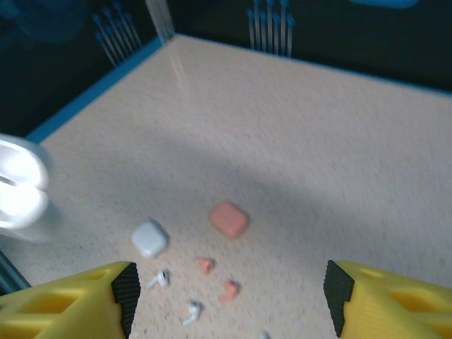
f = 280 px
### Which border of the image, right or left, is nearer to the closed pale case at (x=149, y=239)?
left

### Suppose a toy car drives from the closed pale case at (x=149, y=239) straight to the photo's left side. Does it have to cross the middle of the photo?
no

